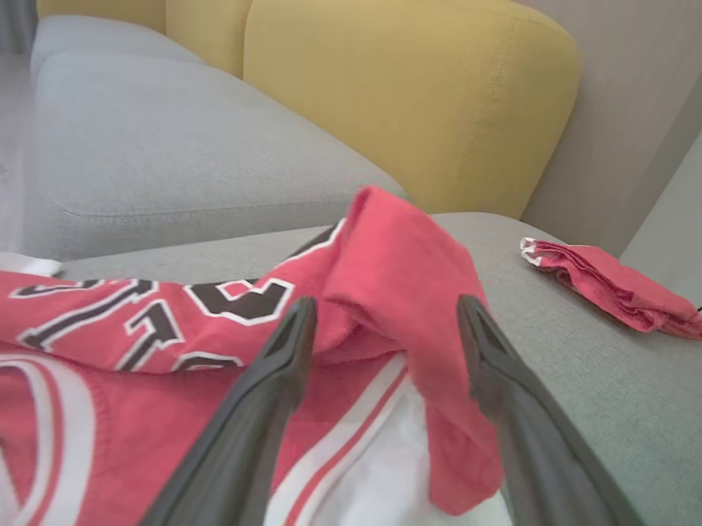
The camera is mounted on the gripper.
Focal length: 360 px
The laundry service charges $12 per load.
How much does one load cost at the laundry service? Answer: $12
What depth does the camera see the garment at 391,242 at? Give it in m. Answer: 0.113 meters
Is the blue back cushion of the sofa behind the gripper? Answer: The sofa's back cushion is yellow, not blue.
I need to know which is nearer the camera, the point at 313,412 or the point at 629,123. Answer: the point at 313,412
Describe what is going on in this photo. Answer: A dark gripper is positioned around a raised fold of red cloth that has black and white lettering and white stripes nearby. The cloth lies on a grey sofa with a yellow back. Another piece of red fabric, folded up, rests on the sofa to the right.
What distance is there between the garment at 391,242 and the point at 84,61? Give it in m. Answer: 1.181 meters
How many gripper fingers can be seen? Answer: Two
